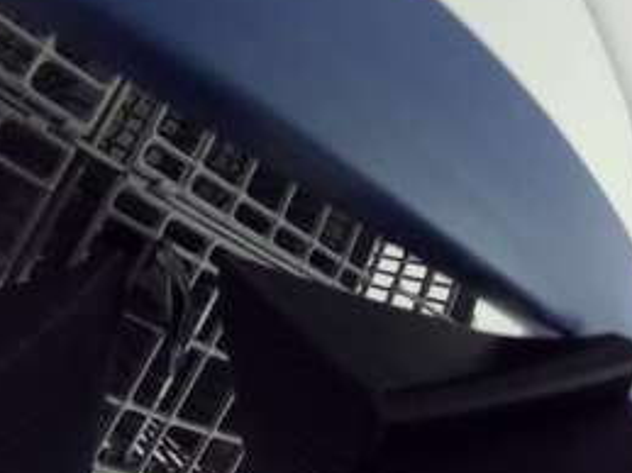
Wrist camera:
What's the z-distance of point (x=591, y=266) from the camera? Roughly 5.6 cm.
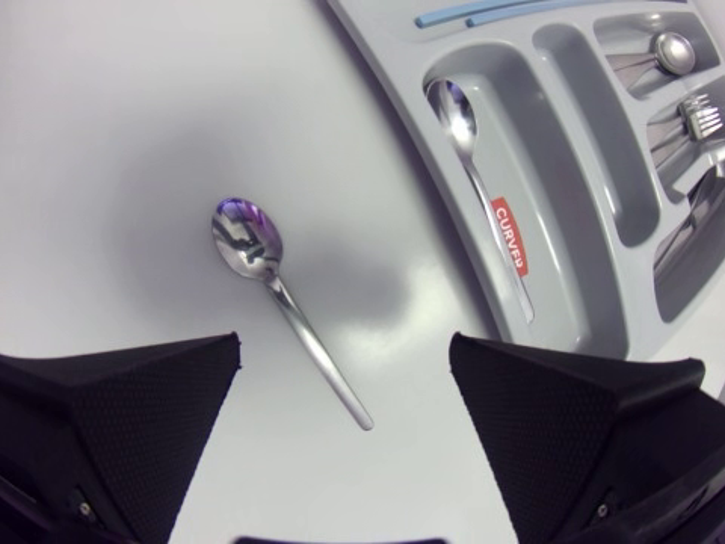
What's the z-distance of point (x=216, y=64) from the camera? Roughly 14.7 cm.
